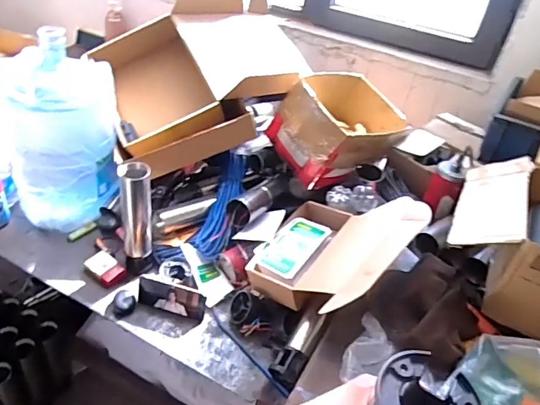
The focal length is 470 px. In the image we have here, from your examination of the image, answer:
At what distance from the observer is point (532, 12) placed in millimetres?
1354

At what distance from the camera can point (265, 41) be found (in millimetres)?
1446

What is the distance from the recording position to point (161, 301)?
1103 millimetres

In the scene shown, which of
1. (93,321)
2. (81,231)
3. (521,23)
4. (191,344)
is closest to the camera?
(191,344)

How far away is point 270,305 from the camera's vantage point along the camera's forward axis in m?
1.035

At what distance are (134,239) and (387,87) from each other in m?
1.045

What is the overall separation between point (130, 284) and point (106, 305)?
69mm

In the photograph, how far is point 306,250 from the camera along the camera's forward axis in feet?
3.551

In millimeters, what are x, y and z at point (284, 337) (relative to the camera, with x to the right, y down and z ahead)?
(30, 289, 1021)

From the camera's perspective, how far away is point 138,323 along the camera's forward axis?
107.0 cm

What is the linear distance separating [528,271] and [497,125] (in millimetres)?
476

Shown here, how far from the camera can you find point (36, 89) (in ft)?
3.502

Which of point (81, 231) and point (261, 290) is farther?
point (81, 231)

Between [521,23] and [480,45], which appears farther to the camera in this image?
[480,45]

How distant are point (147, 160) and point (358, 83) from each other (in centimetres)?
70.5

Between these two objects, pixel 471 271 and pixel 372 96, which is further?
pixel 372 96

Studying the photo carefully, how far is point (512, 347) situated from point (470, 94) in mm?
984

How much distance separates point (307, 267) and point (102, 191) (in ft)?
2.015

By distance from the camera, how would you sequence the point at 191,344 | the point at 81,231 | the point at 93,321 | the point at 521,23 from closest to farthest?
1. the point at 191,344
2. the point at 81,231
3. the point at 521,23
4. the point at 93,321

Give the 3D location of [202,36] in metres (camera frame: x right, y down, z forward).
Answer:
(-0.201, -0.491, 1.349)

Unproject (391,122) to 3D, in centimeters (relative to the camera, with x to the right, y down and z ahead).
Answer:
(36.8, -24.4, 142.3)

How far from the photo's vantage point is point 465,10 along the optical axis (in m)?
1.528

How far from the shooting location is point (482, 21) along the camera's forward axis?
150.4cm
